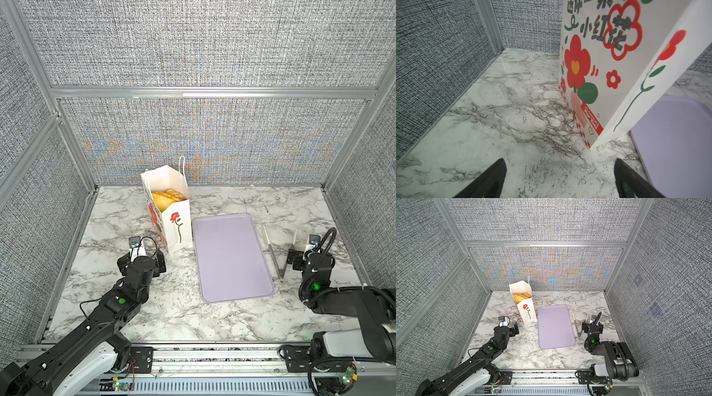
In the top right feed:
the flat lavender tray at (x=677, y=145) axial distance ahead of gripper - 12.6 cm
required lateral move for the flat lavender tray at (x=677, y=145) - Right
